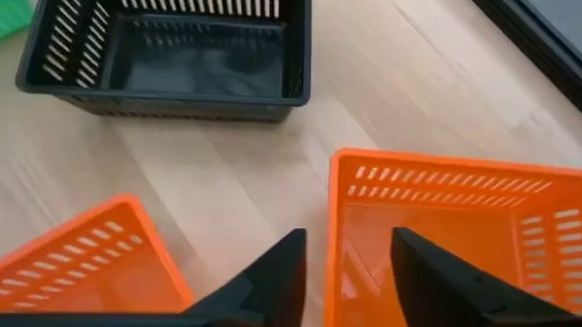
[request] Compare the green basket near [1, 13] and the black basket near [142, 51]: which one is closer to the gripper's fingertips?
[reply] The black basket
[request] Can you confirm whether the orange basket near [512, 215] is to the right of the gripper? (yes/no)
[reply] Yes
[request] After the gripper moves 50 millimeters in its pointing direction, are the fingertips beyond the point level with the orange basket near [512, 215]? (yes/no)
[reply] No
